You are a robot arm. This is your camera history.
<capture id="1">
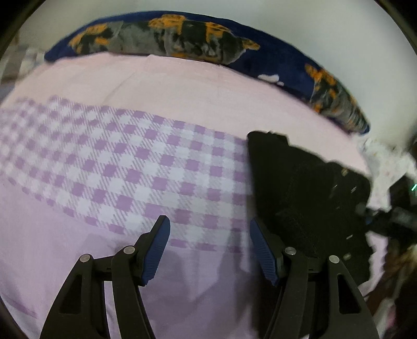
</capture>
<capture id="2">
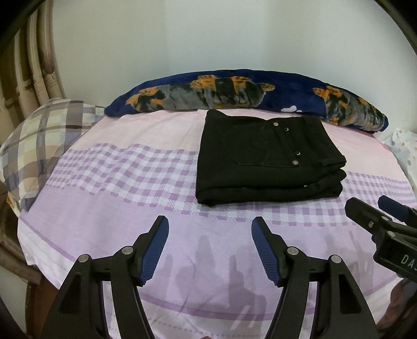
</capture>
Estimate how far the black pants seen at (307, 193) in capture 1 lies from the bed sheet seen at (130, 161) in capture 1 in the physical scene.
6.7 inches

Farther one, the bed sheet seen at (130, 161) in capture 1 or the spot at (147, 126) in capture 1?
The spot at (147, 126) in capture 1

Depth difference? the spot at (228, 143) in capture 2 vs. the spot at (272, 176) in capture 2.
2.5 inches

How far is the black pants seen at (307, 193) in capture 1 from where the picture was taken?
5.2 inches

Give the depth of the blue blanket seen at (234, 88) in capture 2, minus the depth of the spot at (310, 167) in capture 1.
9.8 inches

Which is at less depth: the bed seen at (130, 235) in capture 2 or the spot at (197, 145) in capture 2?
The bed seen at (130, 235) in capture 2

